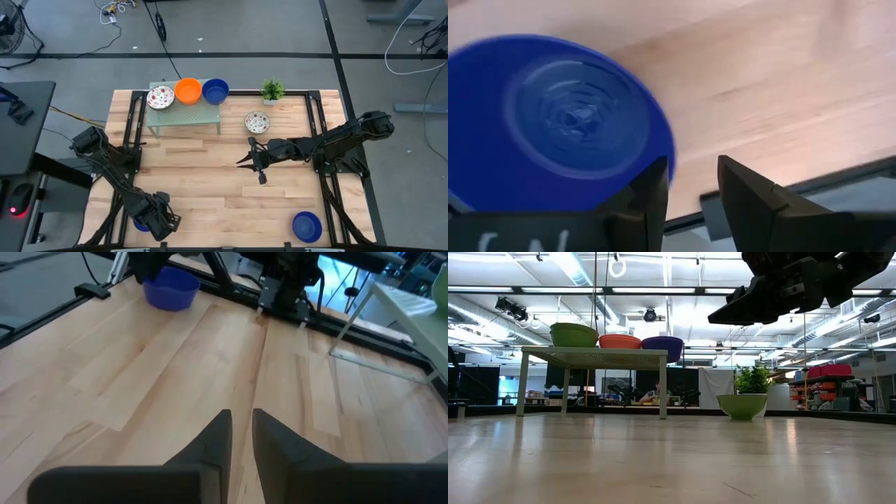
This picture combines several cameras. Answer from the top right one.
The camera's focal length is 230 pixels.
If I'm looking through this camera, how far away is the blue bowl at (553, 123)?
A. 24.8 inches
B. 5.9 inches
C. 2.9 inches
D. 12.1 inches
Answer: B
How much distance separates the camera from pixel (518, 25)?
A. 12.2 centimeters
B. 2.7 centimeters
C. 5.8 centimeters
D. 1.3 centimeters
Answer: A
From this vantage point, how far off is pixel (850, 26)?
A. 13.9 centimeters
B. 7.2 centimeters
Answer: A
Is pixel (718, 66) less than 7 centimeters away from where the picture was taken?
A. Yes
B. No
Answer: B
